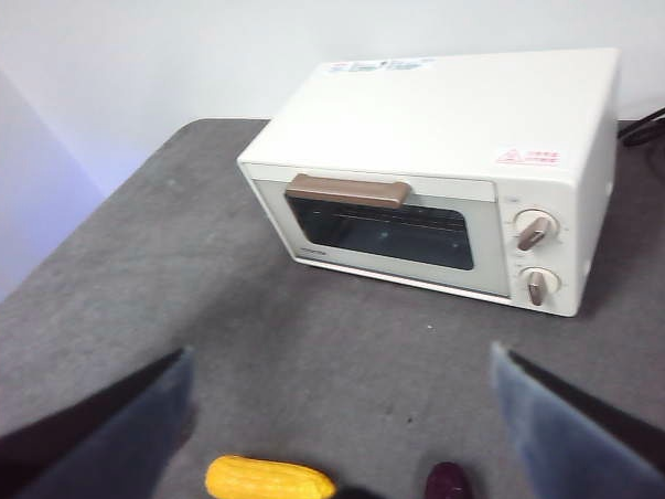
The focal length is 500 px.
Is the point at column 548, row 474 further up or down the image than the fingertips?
Down
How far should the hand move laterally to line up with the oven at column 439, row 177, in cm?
8.2 cm right
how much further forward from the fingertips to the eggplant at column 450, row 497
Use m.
0.201 m
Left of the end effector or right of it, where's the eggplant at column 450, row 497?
Right
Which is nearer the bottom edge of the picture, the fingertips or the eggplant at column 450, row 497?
The eggplant at column 450, row 497
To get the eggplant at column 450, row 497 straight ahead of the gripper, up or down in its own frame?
Down
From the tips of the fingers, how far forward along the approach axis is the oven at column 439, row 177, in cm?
32.5 cm
